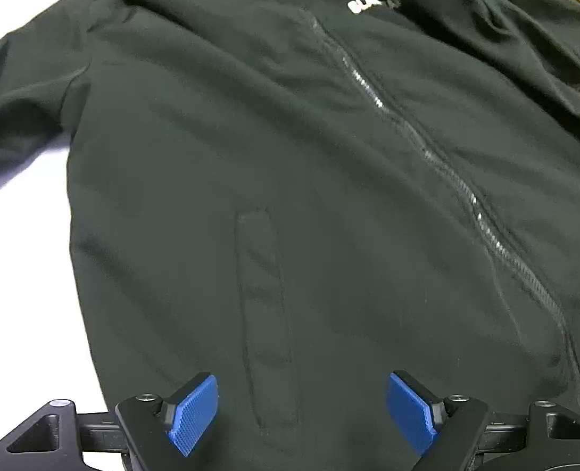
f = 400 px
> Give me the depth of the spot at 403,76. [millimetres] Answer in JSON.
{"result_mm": 303}
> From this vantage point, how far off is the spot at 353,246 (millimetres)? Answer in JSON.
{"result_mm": 231}
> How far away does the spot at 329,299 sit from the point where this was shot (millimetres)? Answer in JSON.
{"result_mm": 216}
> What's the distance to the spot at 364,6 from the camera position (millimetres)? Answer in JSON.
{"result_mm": 347}
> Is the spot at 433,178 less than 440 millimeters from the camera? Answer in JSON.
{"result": true}
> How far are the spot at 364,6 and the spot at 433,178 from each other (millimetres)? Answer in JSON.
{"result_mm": 211}
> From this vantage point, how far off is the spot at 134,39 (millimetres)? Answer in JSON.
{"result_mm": 294}
